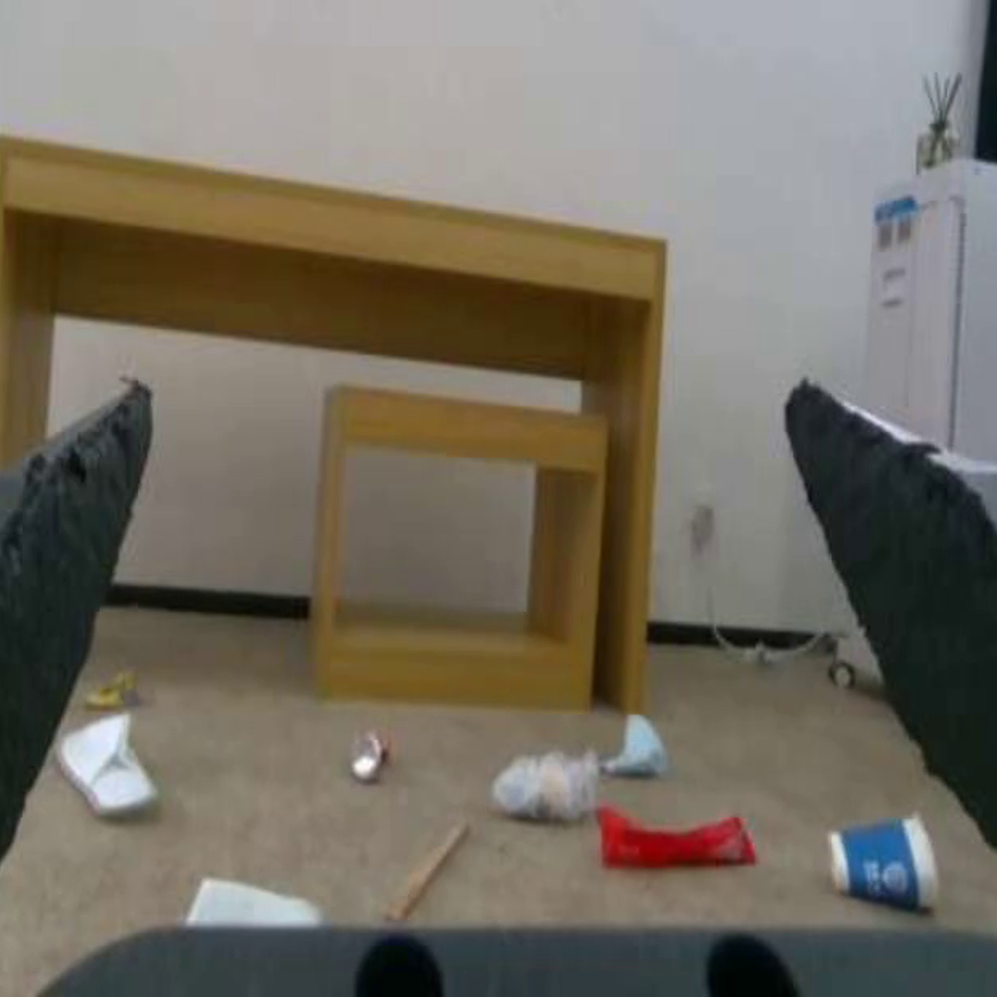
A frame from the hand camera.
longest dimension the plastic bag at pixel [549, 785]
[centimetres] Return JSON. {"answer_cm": 15}
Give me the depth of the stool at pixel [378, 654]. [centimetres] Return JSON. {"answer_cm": 155}
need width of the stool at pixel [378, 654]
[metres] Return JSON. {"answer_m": 0.60}
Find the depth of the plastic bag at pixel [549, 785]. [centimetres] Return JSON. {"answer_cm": 112}
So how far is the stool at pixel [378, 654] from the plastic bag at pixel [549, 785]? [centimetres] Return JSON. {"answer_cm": 50}
